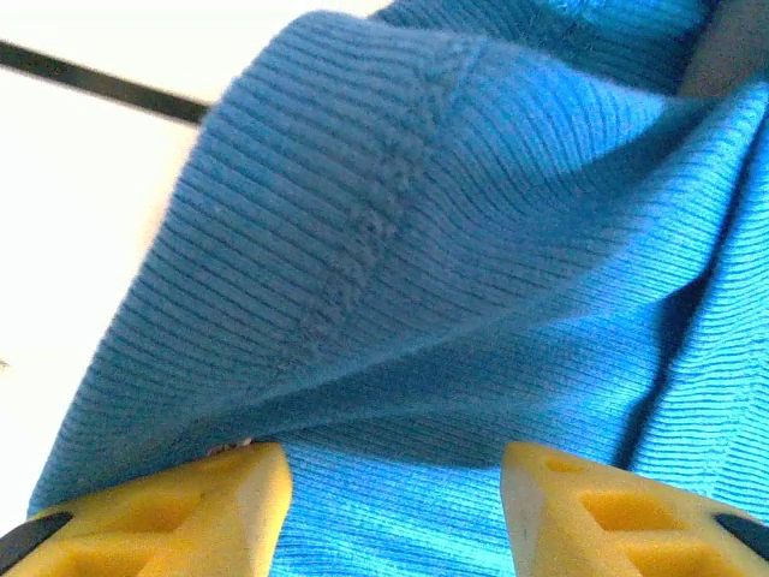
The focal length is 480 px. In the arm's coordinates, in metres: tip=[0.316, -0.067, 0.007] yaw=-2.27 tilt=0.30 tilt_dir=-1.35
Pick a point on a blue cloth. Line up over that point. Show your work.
Blue cloth: pixel (476, 245)
Spot straight below the gripper: (389, 464)
Error right in the picture: about 0.010 m
Error up in the picture: about 0.045 m
Picture right, in the arm's axes = (cos(yaw), sin(yaw)) = (cos(-2.27), sin(-2.27)) = (-0.644, -0.765)
Picture up, in the arm's axes = (-sin(yaw), cos(yaw)) = (0.765, -0.644)
Move = error right * picture right + error up * picture up = 0.010 * (-0.644, -0.765) + 0.045 * (0.765, -0.644) = (0.028, -0.037) m
Goal = tip + move = (0.316, -0.067) + (0.028, -0.037) = (0.344, -0.104) m
Length of the move = sqrt(0.028^2 + (-0.037)^2) = 0.046 m
Lined up to begin with (within 0.02 m)? 0.046 >= 0.02, so no
